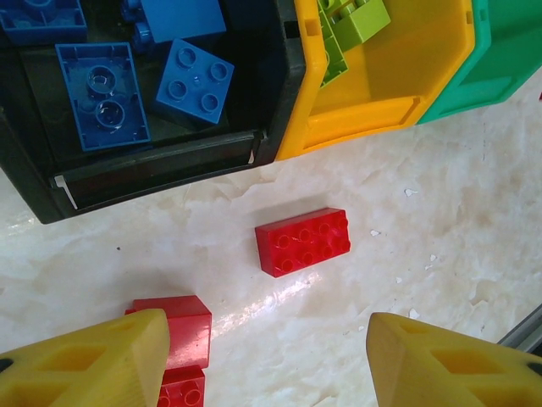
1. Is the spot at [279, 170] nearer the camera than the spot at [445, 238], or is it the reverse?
In this photo, of the spot at [279, 170] and the spot at [445, 238], the one closer to the camera is the spot at [279, 170].
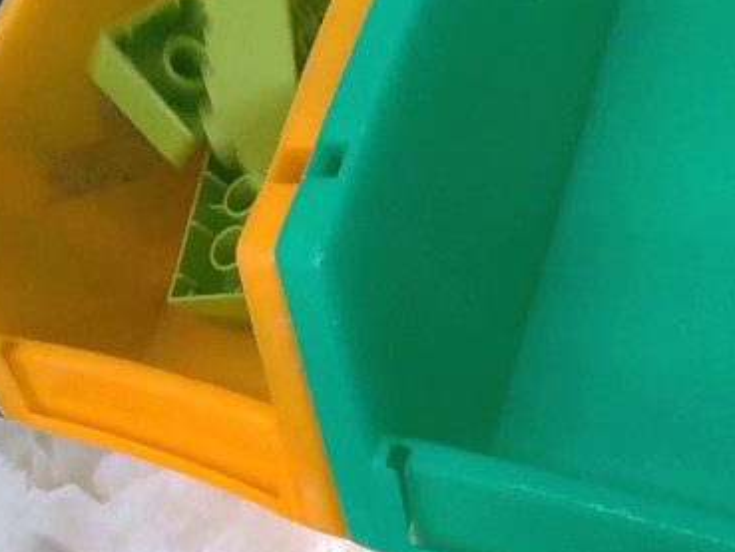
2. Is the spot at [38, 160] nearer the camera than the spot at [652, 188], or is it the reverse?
In this photo, of the spot at [38, 160] and the spot at [652, 188], the one closer to the camera is the spot at [652, 188].
